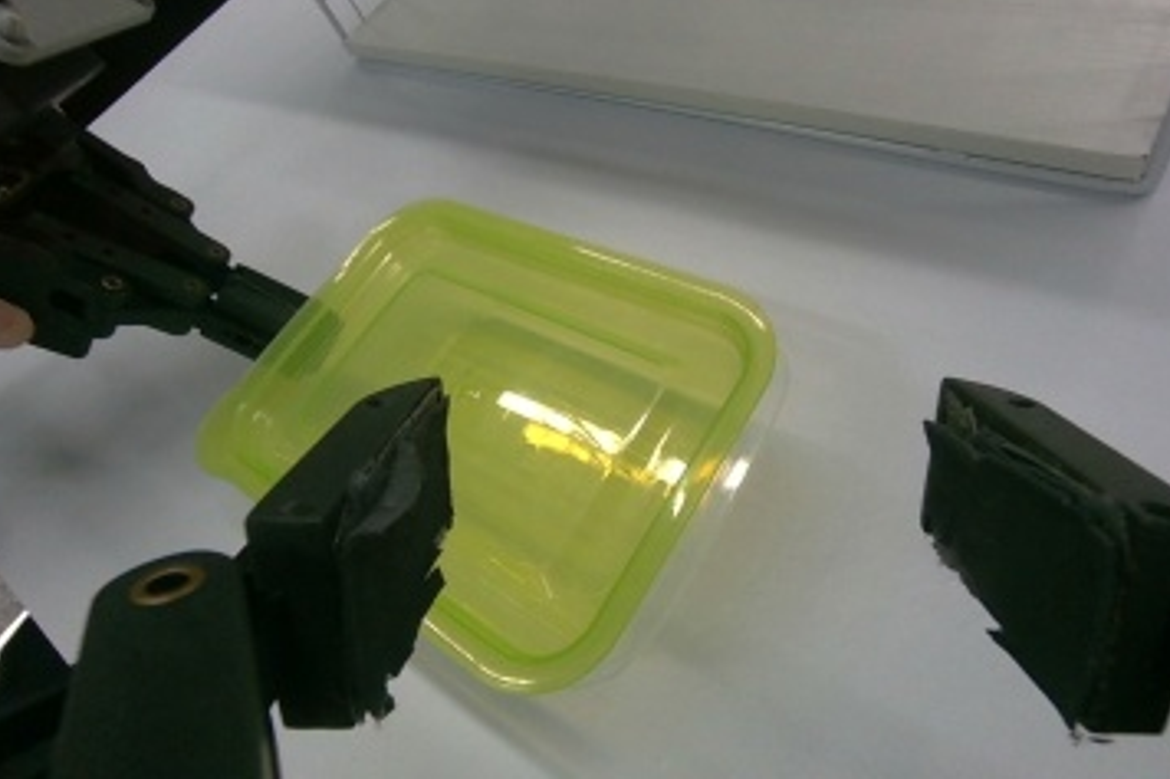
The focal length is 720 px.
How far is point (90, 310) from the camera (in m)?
0.213
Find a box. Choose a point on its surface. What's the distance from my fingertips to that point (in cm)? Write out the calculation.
Where the fingertips would meet: at (683, 425), depth ≈ 11.2 cm
Box: at (507, 435), depth ≈ 24.2 cm
Ahead = object depth − fingertip depth = 24.2 − 11.2 = 13.0 cm
Right of the fingertips ≈ -4.9 cm
Down from the fingertips ≈ 1.1 cm
Straight-line distance = √(ahead² + right² + down²) = √(13.0² + (-4.9)² + 1.1²) = 13.9 cm
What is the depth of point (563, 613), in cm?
20.6
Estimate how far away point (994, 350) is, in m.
0.210
